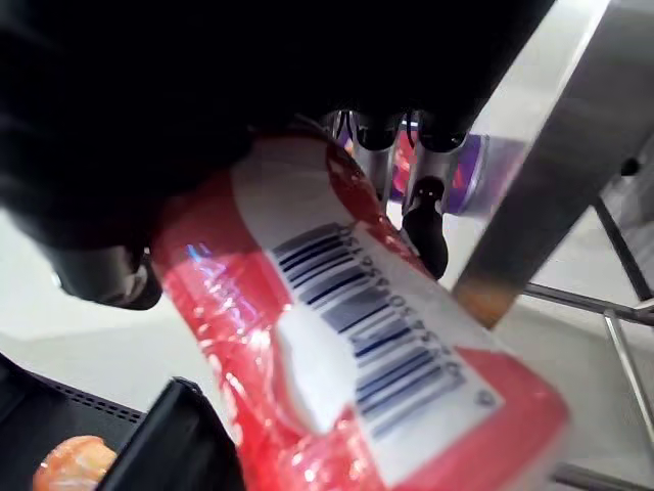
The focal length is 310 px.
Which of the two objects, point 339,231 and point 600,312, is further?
point 600,312

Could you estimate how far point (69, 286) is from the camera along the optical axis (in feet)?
0.259

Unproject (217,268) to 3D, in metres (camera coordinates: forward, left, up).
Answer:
(0.063, 0.021, -0.002)

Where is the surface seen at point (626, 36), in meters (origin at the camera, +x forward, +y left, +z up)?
(0.096, -0.101, 0.073)

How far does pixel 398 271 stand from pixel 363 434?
3.1 cm

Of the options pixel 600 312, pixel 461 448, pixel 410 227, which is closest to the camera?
pixel 461 448

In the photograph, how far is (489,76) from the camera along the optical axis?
0.072 m

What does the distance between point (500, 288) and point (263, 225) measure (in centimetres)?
21.2

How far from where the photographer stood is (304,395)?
60 mm

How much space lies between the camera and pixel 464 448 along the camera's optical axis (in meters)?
0.051

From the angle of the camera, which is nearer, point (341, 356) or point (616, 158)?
point (341, 356)

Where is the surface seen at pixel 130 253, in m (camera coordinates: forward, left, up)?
(0.076, 0.047, 0.001)

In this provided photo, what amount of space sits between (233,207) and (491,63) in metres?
0.066

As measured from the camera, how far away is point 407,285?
2.38 inches

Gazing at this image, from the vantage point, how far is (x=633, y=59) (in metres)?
0.100

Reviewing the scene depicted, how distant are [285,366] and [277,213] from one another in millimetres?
31

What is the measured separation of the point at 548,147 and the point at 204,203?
14.9 centimetres

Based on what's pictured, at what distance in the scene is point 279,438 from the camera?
2.39 inches

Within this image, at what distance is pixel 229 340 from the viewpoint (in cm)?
6.1

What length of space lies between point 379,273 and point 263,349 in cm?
2.7

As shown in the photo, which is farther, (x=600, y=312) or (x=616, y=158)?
(x=600, y=312)

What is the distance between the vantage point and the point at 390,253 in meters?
0.064

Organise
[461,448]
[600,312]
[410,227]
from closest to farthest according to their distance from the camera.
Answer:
[461,448] < [410,227] < [600,312]
